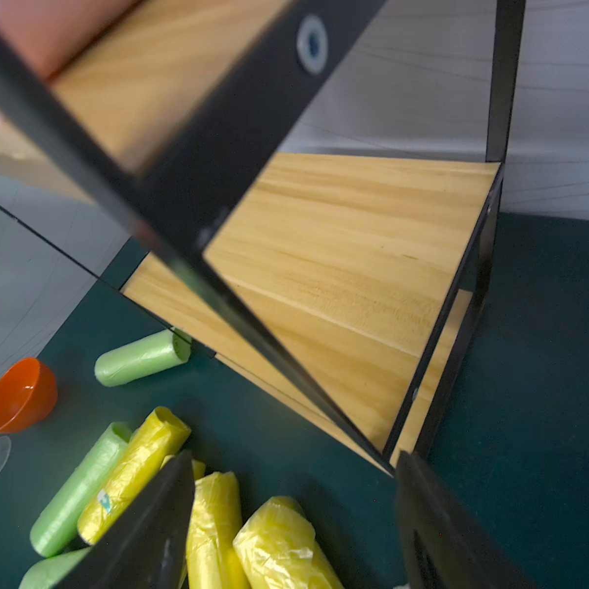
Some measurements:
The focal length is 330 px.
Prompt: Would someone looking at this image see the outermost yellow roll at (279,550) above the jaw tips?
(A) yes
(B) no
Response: B

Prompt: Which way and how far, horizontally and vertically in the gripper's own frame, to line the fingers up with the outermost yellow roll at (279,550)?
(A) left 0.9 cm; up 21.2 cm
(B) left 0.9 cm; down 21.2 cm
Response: B

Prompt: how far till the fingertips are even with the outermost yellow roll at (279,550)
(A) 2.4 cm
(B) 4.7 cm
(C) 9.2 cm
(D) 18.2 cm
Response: C

